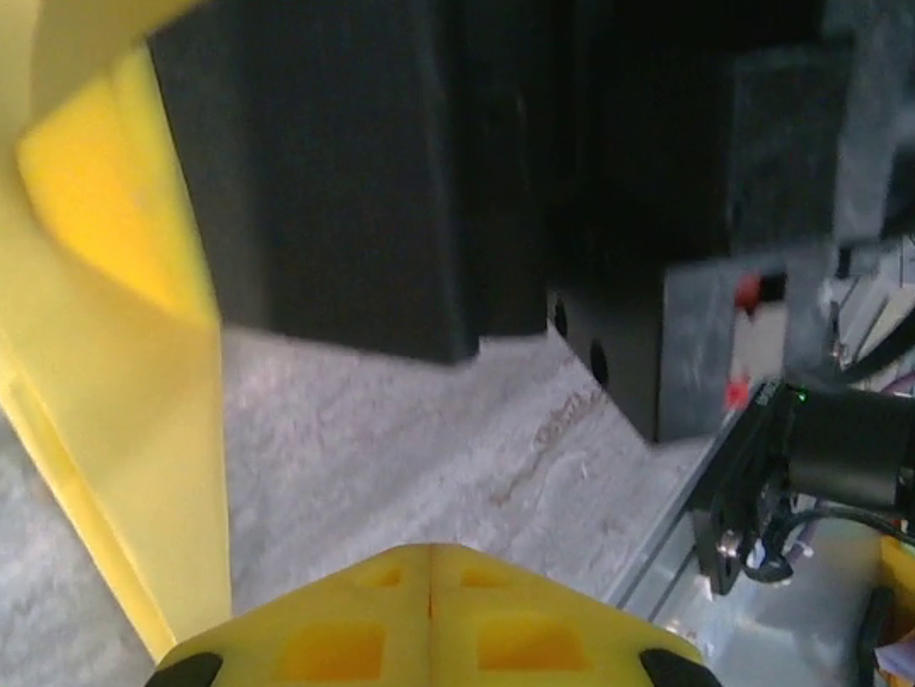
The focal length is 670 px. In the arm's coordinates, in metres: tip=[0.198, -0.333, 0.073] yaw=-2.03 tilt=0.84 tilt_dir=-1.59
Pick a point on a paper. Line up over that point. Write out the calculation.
Paper: at (120, 415)
Where the gripper would land: (214, 476)
Offset right in the image ~ -0.018 m
Offset up in the image ~ 0.017 m
Image right, in the arm's axes = (cos(yaw), sin(yaw)) = (cos(-2.03), sin(-2.03)) = (-0.443, -0.896)
Image up, in the arm's axes = (-sin(yaw), cos(yaw)) = (0.896, -0.443)
Move = offset right * image right + offset up * image up = -0.018 * (-0.443, -0.896) + 0.017 * (0.896, -0.443) = (0.023, 0.009) m
Goal = tip + move = (0.198, -0.333) + (0.023, 0.009) = (0.221, -0.324) m
Distance to move = sqrt(0.023**2 + 0.009**2) = 0.025 m
Lined up before moving (within 0.02 m)? 0.025 >= 0.02, so no
